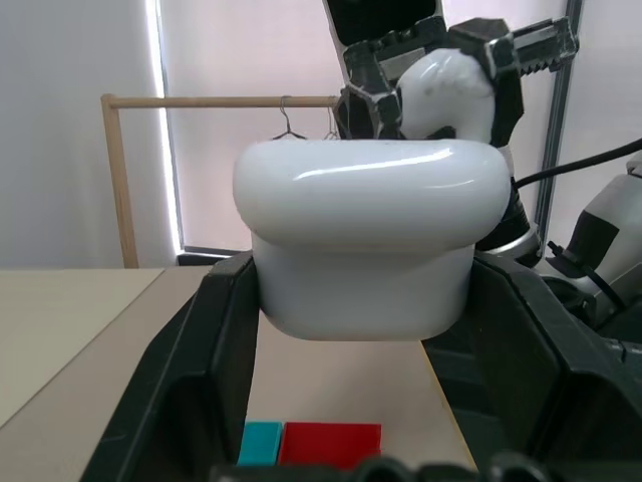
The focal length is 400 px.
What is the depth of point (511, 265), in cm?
8.4
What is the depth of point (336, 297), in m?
0.088
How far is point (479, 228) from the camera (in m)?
0.074
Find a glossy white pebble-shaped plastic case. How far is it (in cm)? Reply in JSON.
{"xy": [366, 228], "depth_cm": 7.4}
